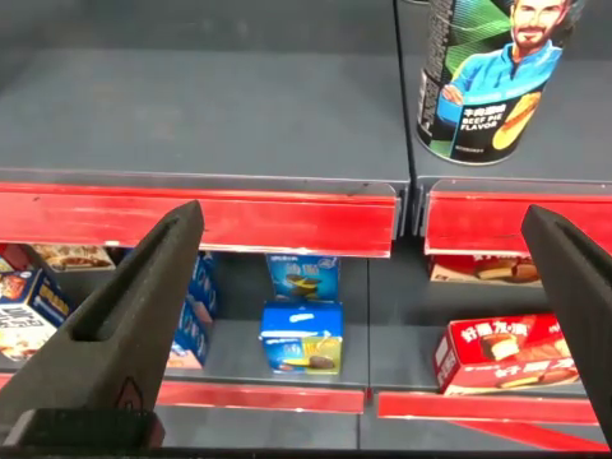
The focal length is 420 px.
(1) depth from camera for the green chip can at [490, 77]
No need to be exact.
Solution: 21 cm.
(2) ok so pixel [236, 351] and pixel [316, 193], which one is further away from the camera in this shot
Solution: Pixel [236, 351].
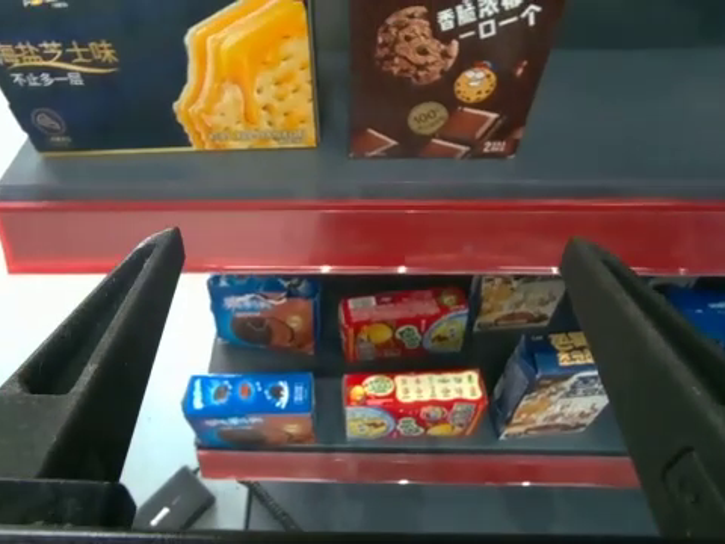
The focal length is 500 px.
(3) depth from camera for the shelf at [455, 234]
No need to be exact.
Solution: 25 cm.
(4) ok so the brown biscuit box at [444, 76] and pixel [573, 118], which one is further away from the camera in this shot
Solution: Pixel [573, 118].
